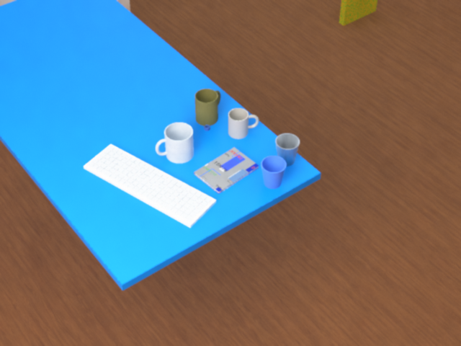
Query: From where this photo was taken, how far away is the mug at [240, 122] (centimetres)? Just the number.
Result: 261
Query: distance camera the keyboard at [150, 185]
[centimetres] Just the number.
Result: 248
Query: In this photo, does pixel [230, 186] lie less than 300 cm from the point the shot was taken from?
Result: yes
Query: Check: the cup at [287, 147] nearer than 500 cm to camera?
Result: yes
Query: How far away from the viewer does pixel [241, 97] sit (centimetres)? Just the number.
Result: 413
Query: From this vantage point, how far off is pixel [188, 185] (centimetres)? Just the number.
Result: 249
